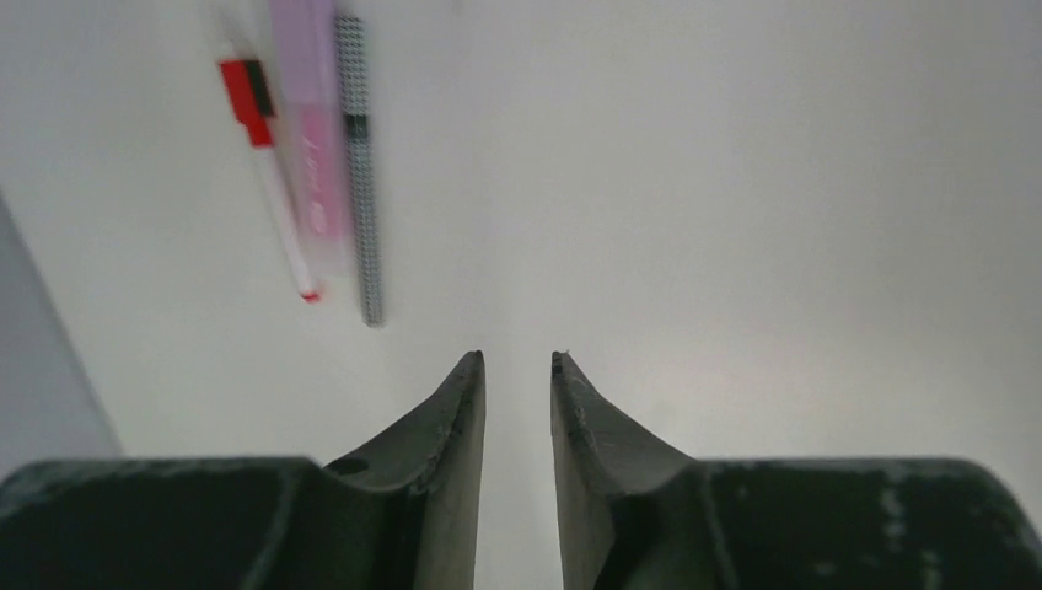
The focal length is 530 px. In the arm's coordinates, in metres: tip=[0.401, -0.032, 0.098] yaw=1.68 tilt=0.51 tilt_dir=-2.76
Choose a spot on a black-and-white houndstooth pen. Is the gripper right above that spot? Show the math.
Black-and-white houndstooth pen: pixel (349, 25)
Where the gripper would land: (550, 261)
Gap right in the picture ≈ -0.078 m
Gap up in the picture ≈ 0.093 m
Picture right, in the arm's axes = (cos(yaw), sin(yaw)) = (cos(1.68), sin(1.68)) = (-0.109, 0.994)
Picture up, in the arm's axes = (-sin(yaw), cos(yaw)) = (-0.994, -0.109)
Move = gap right · picture right + gap up · picture up = -0.078 · (-0.109, 0.994) + 0.093 · (-0.994, -0.109) = (-0.084, -0.088) m
New position = tip + move = (0.401, -0.032) + (-0.084, -0.088) = (0.317, -0.120) m
Distance to move = √((-0.084)² + (-0.088)²) = 0.122 m
Lined up (within 0.02 m)? 0.122 ≥ 0.02, so no
